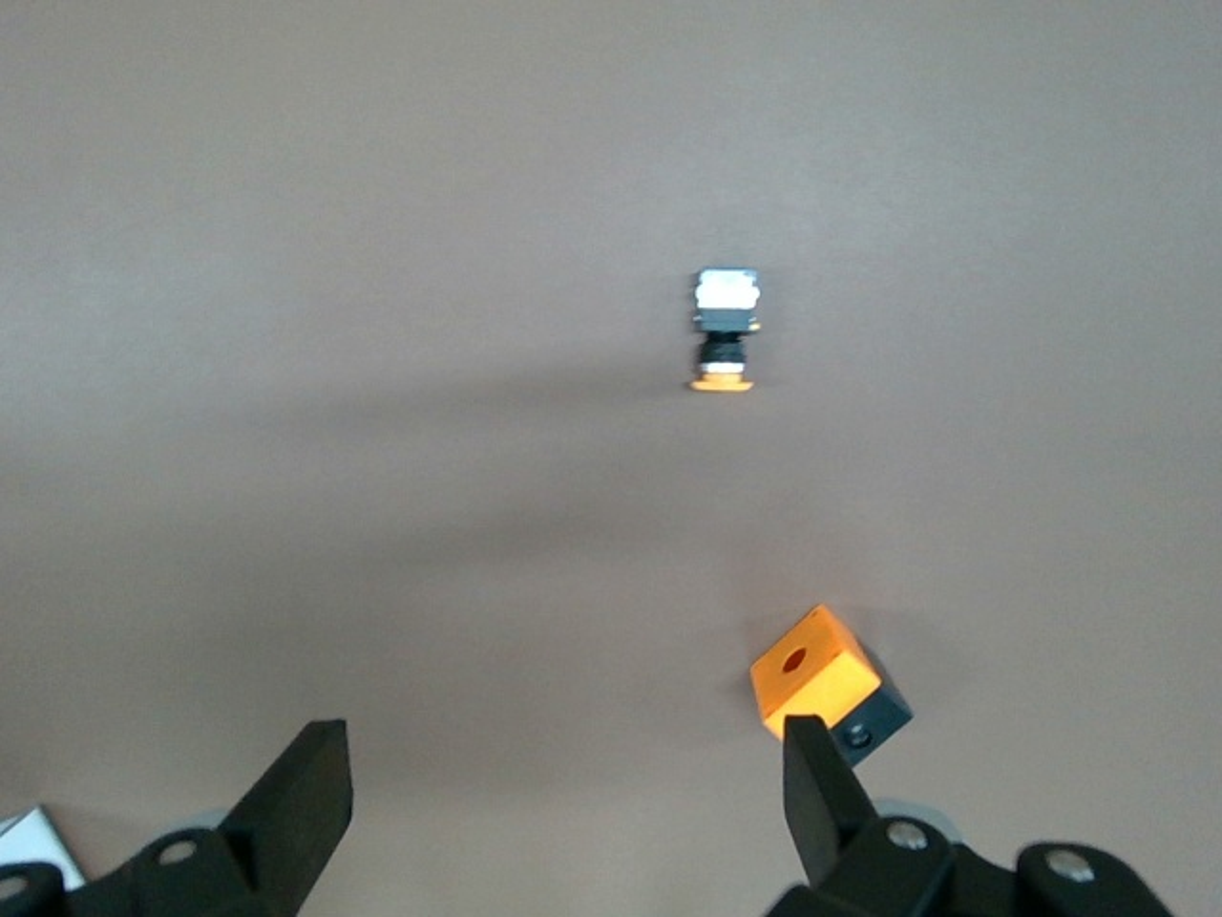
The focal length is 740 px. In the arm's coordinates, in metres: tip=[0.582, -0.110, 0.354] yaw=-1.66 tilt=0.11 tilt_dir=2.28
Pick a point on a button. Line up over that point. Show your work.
Button: at (720, 335)
Going straight down, the gripper lands at: (634, 447)
Offset right in the image: about 0.057 m
Offset up in the image: about 0.076 m
Image right, in the arm's axes = (cos(yaw), sin(yaw)) = (cos(-1.66), sin(-1.66)) = (-0.089, -0.996)
Image up, in the arm's axes = (-sin(yaw), cos(yaw)) = (0.996, -0.089)
Move = offset right * image right + offset up * image up = 0.057 * (-0.089, -0.996) + 0.076 * (0.996, -0.089) = (0.071, -0.064) m
Target = tip + move = (0.582, -0.110) + (0.071, -0.064) = (0.653, -0.174) m
Length of the move = sqrt(0.071^2 + (-0.064)^2) = 0.096 m
Lined up before the move (within 0.02 m)? 0.096 >= 0.02, so no
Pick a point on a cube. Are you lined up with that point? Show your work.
Cube: at (814, 673)
Going straight down, the gripper lands at: (634, 447)
Offset right in the image: about 0.116 m
Offset up in the image: about -0.134 m
Image right, in the arm's axes = (cos(yaw), sin(yaw)) = (cos(-1.66), sin(-1.66)) = (-0.089, -0.996)
Image up, in the arm's axes = (-sin(yaw), cos(yaw)) = (0.996, -0.089)
Move = offset right * image right + offset up * image up = 0.116 * (-0.089, -0.996) + (-0.134) * (0.996, -0.089) = (-0.144, -0.104) m
Target = tip + move = (0.582, -0.110) + (-0.144, -0.104) = (0.438, -0.214) m
Length of the move = sqrt((-0.144)^2 + (-0.104)^2) = 0.178 m
Lined up (within 0.02 m)? 0.178 >= 0.02, so no
